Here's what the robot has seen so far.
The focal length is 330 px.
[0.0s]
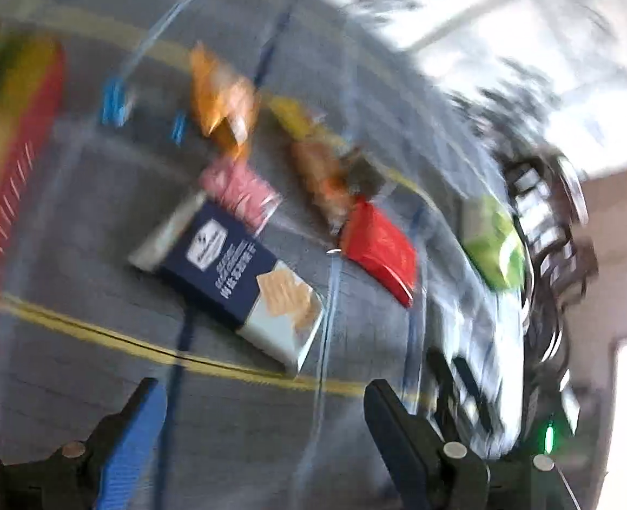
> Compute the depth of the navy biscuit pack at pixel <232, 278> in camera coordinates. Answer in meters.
Approximately 0.189 m
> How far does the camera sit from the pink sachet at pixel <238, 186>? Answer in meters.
Approximately 0.200 m
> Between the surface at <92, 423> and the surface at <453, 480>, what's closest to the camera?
The surface at <453, 480>
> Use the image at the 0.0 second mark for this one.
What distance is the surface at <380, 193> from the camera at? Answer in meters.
Approximately 0.273 m
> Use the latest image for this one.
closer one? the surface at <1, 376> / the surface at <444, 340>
The surface at <1, 376>
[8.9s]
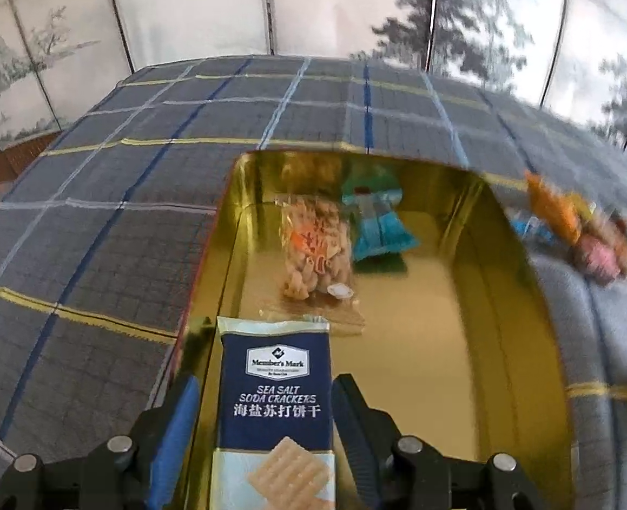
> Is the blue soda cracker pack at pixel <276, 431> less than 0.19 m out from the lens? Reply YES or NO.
YES
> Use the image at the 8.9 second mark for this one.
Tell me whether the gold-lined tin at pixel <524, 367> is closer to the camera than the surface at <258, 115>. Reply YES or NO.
YES
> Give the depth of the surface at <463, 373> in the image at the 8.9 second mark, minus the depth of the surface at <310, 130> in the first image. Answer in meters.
-0.094 m
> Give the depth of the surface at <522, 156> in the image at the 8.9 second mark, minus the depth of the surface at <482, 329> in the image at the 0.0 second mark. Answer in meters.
-0.068 m
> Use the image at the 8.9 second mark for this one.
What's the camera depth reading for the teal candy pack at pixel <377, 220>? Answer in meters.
Approximately 0.213 m
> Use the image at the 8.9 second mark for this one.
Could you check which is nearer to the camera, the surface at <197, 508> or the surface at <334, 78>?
The surface at <197, 508>
